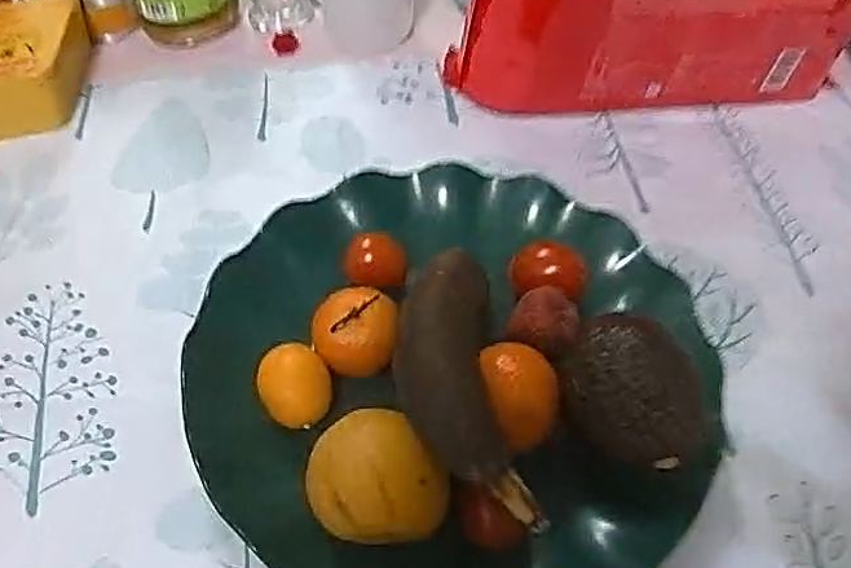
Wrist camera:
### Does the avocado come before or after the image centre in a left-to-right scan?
after

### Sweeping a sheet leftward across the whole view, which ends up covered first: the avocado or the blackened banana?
the avocado

